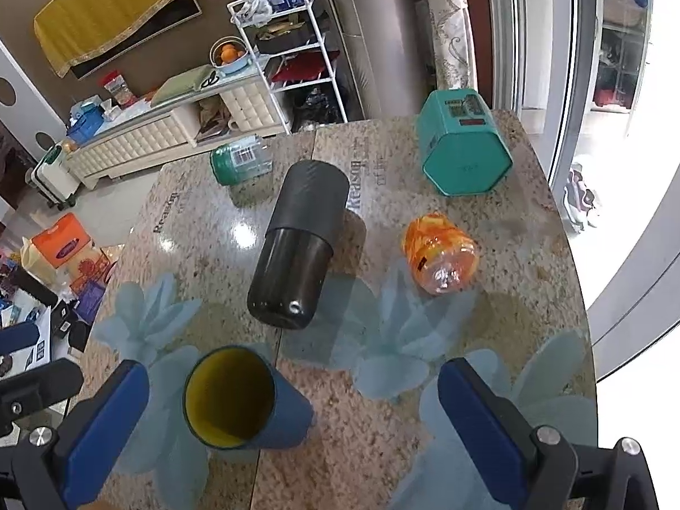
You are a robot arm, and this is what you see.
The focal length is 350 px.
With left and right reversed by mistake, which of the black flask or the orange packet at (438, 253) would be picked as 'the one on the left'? the orange packet
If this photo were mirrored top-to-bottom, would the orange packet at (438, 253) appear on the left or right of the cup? right
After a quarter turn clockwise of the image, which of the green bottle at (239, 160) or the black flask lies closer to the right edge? the green bottle
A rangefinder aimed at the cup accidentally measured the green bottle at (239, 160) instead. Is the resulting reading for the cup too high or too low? too high
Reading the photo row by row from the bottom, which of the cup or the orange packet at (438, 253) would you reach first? the cup
